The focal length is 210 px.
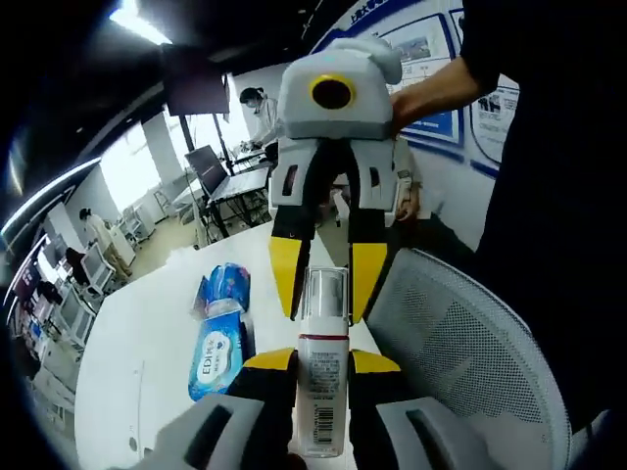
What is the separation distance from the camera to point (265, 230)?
681 mm

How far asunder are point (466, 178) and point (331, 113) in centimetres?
147.0

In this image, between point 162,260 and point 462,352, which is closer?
point 462,352

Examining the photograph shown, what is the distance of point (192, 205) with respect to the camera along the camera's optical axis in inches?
77.41

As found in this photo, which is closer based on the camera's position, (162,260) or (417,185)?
(417,185)

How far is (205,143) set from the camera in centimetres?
288.6

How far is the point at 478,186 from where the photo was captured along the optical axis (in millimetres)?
1030

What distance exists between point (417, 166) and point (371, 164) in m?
1.038

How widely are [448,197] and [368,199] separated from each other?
162.5 centimetres

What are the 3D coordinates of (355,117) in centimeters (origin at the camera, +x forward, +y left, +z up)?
(10.7, -2.0, 8.5)

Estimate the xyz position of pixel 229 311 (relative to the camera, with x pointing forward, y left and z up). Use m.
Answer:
(0.378, 0.188, -0.117)

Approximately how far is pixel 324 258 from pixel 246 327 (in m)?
0.244

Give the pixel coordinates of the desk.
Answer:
(147, 362)

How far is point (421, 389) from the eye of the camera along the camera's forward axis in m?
0.236

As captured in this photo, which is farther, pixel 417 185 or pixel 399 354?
pixel 417 185

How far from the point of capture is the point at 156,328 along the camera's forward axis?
0.418 meters

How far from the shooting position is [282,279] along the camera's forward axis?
4.56 inches

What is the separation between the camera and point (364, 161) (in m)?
0.128
